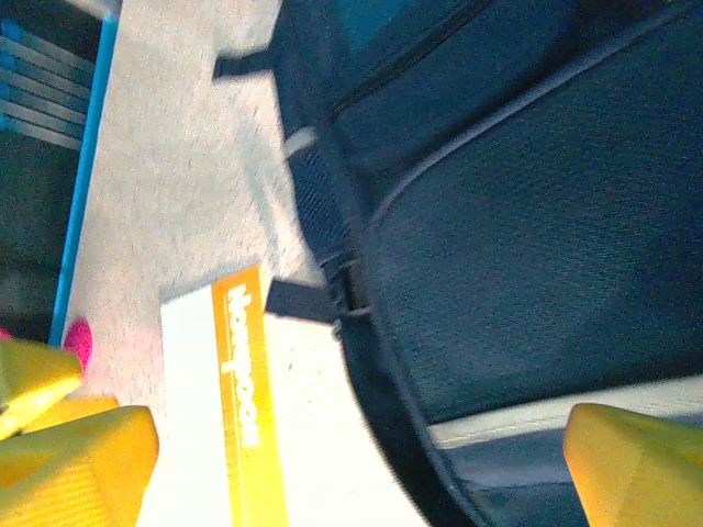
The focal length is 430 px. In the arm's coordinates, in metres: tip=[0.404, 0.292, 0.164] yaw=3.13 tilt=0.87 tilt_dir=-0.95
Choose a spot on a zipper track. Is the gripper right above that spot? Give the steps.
Zipper track: pixel (462, 17)
Going straight down, the gripper lands at: (480, 398)
Gap right in the picture: about 0.005 m (measured in the arm's xy plane; from this camera angle, the point appears left of the landing spot)
Gap up in the picture: about 0.152 m
Picture right, in the arm's axes = (cos(yaw), sin(yaw)) = (cos(3.13), sin(3.13)) = (-1.000, 0.012)
Picture up, in the arm's axes = (-sin(yaw), cos(yaw)) = (-0.012, -1.000)
Move = gap right * picture right + gap up * picture up = 0.005 * (-1.000, 0.012) + 0.152 * (-0.012, -1.000) = (-0.007, -0.152) m
Goal = tip + move = (0.404, 0.292) + (-0.007, -0.152) = (0.397, 0.140) m
Distance to move = sqrt((-0.007)^2 + (-0.152)^2) = 0.152 m
Lined up (within 0.02 m)? 0.152 >= 0.02, so no
